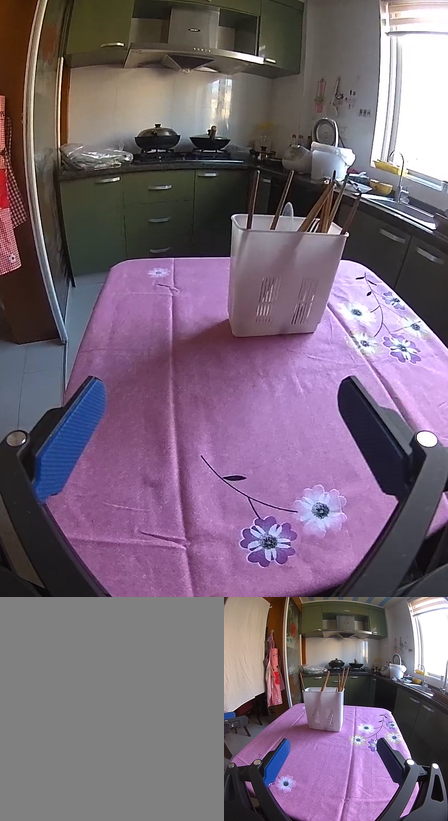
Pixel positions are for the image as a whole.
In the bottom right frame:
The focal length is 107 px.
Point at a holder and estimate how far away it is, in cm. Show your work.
Pixel: (324, 709)
Endpoints: (305, 708), (343, 709)
Apparent size = √((343 - 305)² + (709 - 708)²) = 38 px
Real size ≈ 14.0 cm
Depth = focal length · real size / apparent size = 107 · 14.0 / 38 = 39.4 cm
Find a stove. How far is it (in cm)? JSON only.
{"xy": [336, 670], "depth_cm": 202.4}
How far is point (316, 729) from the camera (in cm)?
42.5
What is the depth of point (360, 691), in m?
1.955
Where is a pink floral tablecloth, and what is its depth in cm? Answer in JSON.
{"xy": [333, 760], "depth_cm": 28.1}
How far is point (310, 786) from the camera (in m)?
0.204
